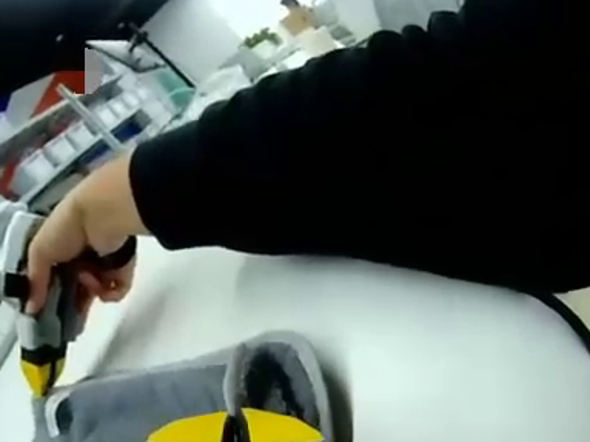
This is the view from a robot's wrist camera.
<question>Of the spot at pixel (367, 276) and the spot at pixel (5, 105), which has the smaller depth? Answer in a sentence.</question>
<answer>Comparing the spot at pixel (367, 276) with the spot at pixel (5, 105), the nearer to the camera is the spot at pixel (367, 276).</answer>
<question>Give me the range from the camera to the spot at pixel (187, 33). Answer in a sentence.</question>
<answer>From the lens, the spot at pixel (187, 33) is about 486.7 centimetres away.</answer>
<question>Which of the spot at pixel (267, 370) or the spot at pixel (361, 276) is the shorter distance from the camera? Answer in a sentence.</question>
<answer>Between the spot at pixel (361, 276) and the spot at pixel (267, 370), the nearer to the camera turns out to be the spot at pixel (267, 370).</answer>
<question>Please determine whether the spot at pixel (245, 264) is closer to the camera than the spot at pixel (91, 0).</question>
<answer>yes</answer>
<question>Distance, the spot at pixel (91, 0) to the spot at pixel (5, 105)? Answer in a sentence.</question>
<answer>Measured in 3D, the distance from the spot at pixel (91, 0) to the spot at pixel (5, 105) is 167.8 centimetres.</answer>
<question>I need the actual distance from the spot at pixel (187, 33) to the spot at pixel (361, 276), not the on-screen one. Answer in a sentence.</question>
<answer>The spot at pixel (361, 276) lies at a distance from the spot at pixel (187, 33) of about 604.5 centimetres.</answer>
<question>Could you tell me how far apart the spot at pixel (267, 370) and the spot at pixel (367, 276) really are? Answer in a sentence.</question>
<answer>As the crow flies, the spot at pixel (267, 370) to the spot at pixel (367, 276) is 7.5 centimetres.</answer>
